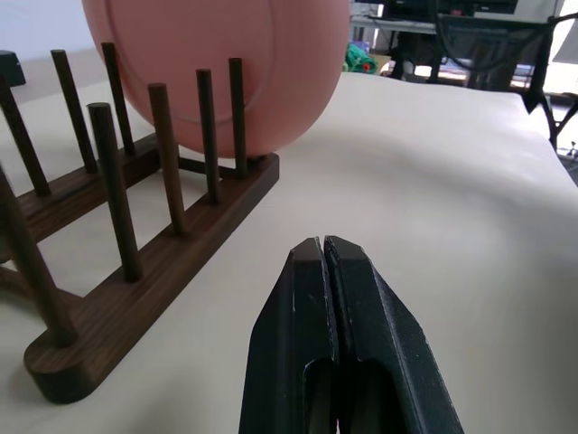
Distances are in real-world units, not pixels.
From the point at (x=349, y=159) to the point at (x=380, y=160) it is 2.9 cm.
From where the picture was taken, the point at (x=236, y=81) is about 22.1 cm away.
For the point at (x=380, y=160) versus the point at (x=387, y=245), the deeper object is the point at (x=380, y=160).
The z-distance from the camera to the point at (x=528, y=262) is 21.8 cm.
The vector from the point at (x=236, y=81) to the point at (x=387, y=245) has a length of 14.1 cm.
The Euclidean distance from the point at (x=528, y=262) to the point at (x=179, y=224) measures 21.3 cm.
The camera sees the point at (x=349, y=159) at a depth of 33.1 cm.
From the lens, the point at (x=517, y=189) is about 30.0 cm away.
